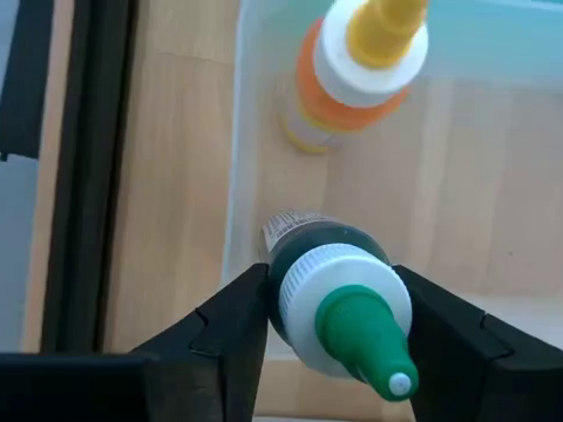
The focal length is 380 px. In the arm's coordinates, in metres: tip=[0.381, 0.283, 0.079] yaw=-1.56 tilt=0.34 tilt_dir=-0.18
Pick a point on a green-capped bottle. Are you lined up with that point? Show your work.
Green-capped bottle: at (339, 301)
Going straight down, the gripper lands at: (326, 280)
Error right in the picture: about -0.003 m
Error up in the picture: about 0.003 m
Picture right, in the arm's axes = (cos(yaw), sin(yaw)) = (cos(-1.56), sin(-1.56)) = (0.011, -1.000)
Picture up, in the arm's axes = (-sin(yaw), cos(yaw)) = (1.000, 0.011)
Move = error right * picture right + error up * picture up = -0.003 * (0.011, -1.000) + 0.003 * (1.000, 0.011) = (0.003, 0.003) m
Target = tip + move = (0.381, 0.283) + (0.003, 0.003) = (0.384, 0.286) m
Length of the move = sqrt(0.003^2 + 0.003^2) = 0.004 m
Lined up (within 0.02 m)? 0.004 < 0.02, so yes
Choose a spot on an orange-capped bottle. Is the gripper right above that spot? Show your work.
Orange-capped bottle: at (358, 65)
Going straight down, the gripper lands at: (326, 280)
Error right in the picture: about 0.005 m
Error up in the picture: about 0.055 m
Picture right, in the arm's axes = (cos(yaw), sin(yaw)) = (cos(-1.56), sin(-1.56)) = (0.011, -1.000)
Picture up, in the arm's axes = (-sin(yaw), cos(yaw)) = (1.000, 0.011)
Move = error right * picture right + error up * picture up = 0.005 * (0.011, -1.000) + 0.055 * (1.000, 0.011) = (0.055, -0.004) m
Target = tip + move = (0.381, 0.283) + (0.055, -0.004) = (0.436, 0.279) m
Length of the move = sqrt(0.055^2 + (-0.004)^2) = 0.055 m
Lined up (within 0.02 m)? 0.055 >= 0.02, so no
